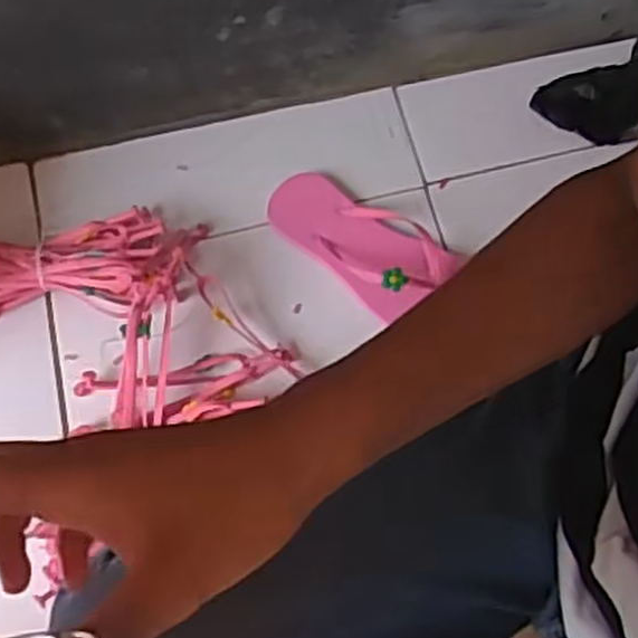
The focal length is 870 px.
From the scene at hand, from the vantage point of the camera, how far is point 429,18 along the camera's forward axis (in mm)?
836

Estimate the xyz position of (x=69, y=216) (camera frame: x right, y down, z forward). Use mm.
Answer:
(-254, -105, 887)

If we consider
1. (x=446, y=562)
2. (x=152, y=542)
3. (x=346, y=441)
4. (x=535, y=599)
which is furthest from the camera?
(x=535, y=599)

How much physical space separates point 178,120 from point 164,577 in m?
0.672

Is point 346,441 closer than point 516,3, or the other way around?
point 346,441

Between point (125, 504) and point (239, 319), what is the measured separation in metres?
0.522

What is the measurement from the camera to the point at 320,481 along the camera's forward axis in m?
0.329

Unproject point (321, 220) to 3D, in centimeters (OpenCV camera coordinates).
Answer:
(0.2, -9.7, 85.4)

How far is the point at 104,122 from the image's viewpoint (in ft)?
2.871

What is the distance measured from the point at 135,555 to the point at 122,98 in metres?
0.642

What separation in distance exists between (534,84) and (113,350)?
1.689 feet

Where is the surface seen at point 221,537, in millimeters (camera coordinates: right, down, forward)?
(-34, 76, 307)

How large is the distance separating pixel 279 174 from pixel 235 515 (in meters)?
0.615

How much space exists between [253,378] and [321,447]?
480mm

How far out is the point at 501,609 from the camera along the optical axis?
514 millimetres

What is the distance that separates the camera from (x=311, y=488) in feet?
1.073

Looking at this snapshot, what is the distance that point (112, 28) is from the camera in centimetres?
76.4

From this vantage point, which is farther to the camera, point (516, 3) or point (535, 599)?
point (516, 3)

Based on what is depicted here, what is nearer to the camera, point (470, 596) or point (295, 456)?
point (295, 456)

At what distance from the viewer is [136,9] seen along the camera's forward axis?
2.458 feet

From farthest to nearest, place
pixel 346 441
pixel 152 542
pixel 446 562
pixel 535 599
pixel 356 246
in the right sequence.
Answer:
pixel 356 246
pixel 535 599
pixel 446 562
pixel 346 441
pixel 152 542

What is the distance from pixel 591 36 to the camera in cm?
91.0

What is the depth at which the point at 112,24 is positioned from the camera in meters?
0.758
